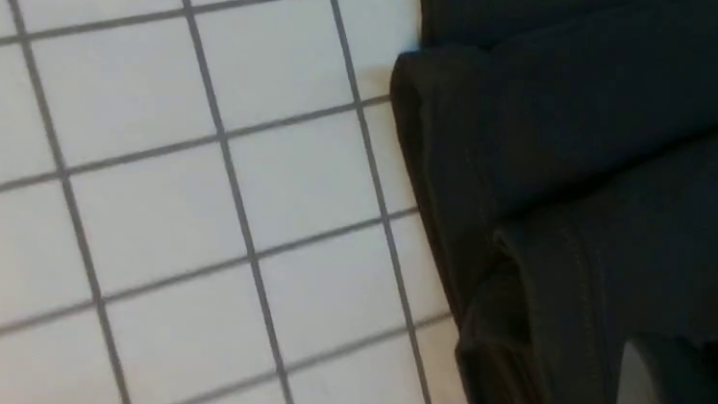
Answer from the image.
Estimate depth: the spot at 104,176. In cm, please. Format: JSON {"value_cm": 24.0}
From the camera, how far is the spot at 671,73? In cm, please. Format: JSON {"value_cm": 31.6}
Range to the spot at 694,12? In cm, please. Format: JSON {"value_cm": 31.9}
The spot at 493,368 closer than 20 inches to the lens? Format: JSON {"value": true}
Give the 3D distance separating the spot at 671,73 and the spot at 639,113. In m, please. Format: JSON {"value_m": 0.021}
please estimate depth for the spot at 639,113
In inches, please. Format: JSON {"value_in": 12.2}
